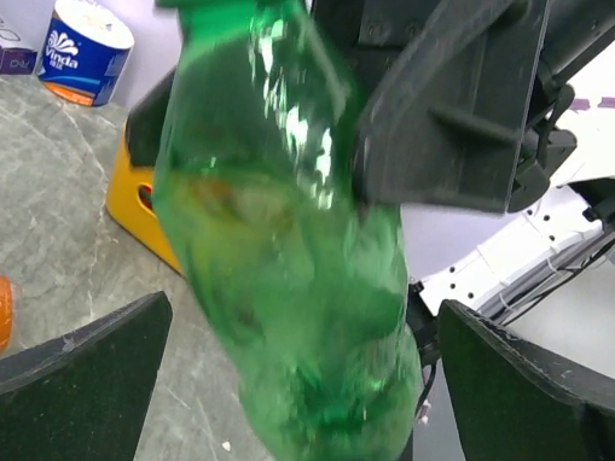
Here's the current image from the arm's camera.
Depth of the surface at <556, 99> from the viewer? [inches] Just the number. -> 9.7
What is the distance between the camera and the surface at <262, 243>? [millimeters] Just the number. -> 100
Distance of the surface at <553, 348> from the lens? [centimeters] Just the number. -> 99.2
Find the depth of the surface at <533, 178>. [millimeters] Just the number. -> 269
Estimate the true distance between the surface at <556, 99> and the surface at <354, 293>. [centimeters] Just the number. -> 20.7
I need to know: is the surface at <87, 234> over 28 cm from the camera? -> Yep.
